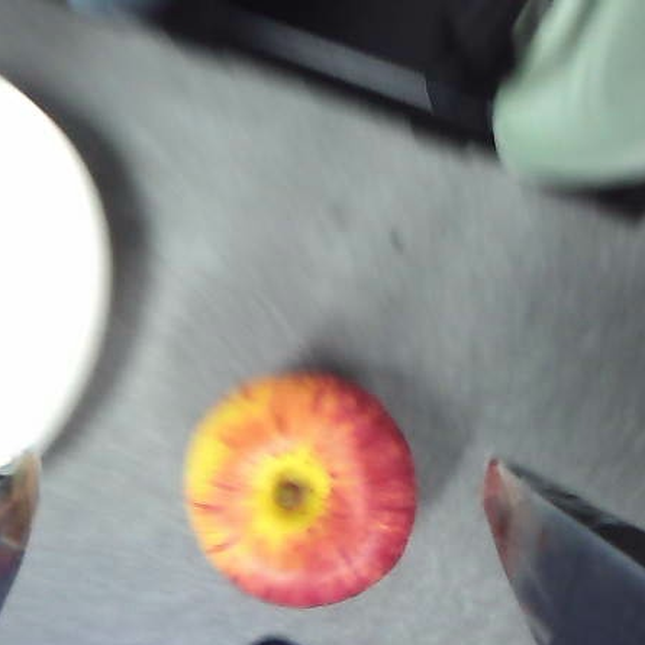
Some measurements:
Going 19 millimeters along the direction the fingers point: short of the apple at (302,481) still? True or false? true
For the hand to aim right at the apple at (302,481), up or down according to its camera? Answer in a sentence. That's a move down.
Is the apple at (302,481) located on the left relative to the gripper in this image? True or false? false
